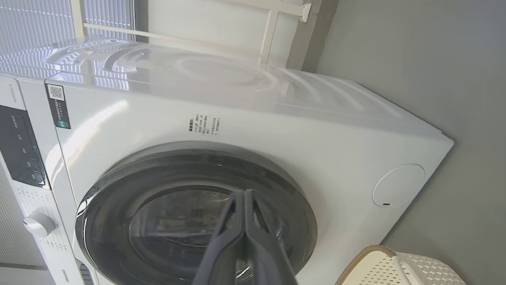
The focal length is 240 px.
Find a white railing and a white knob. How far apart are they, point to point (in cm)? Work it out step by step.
White railing: pixel (272, 3), depth ≈ 93.2 cm
White knob: pixel (38, 222), depth ≈ 43.7 cm
Offset in the image plane ≈ 91.3 cm
Depth offset = 93.2 - 43.7 = 49.5 cm
Distance = √(offset in the image plane² + depth offset²) = √(91.3² + 49.5²) = 103.9 cm
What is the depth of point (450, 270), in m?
0.369
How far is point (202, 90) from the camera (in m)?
0.369
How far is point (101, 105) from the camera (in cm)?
32.8
